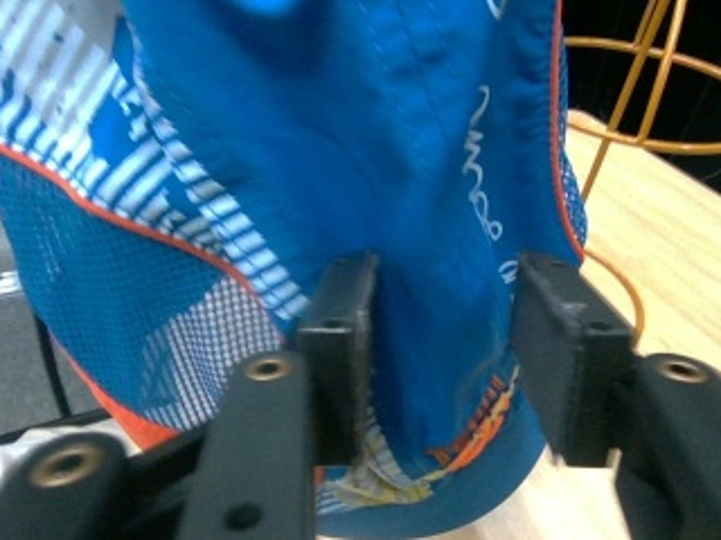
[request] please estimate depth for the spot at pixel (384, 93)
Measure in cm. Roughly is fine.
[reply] 11
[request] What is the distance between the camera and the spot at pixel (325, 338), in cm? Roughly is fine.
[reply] 7
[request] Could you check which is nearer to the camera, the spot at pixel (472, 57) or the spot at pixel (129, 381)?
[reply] spot at pixel (472, 57)
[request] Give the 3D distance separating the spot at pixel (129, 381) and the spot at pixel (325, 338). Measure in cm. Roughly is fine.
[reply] 10
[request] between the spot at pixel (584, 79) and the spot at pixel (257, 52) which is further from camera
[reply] spot at pixel (584, 79)
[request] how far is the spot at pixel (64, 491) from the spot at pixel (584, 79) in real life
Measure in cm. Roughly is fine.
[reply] 175
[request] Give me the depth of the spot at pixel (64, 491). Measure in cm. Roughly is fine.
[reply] 5
